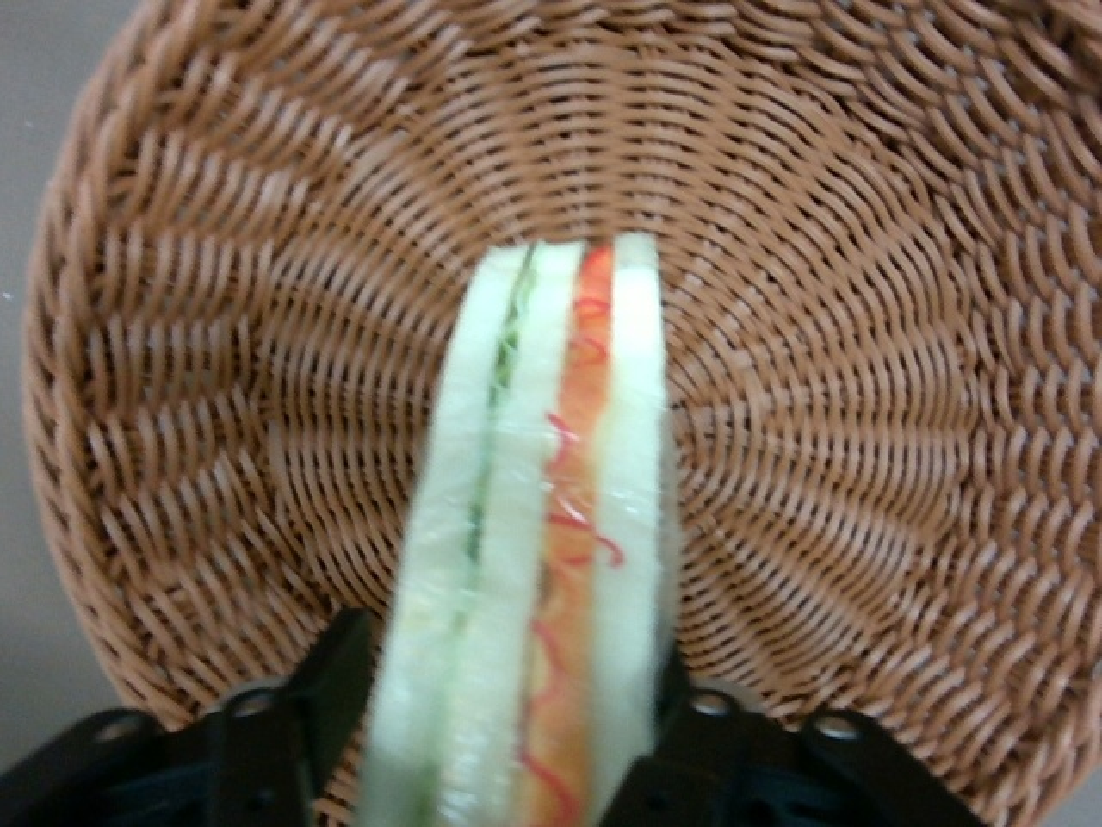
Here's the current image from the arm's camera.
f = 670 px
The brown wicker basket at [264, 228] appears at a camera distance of nineteen centimetres.
